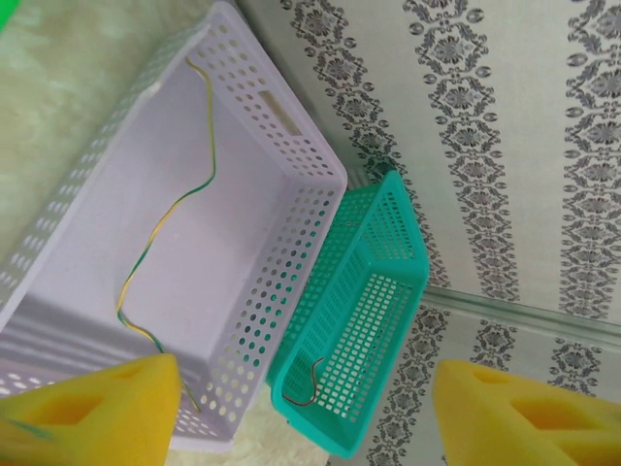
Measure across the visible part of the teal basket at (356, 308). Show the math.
Physical size: about 35.7 cm
Edge pixels: (303, 433), (407, 193)
Size in the image = sqrt((407 - 303)^2 + (433 - 193)^2) = 262 px
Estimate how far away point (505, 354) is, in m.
0.740
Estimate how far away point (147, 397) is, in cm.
7.6
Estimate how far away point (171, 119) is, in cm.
37.0
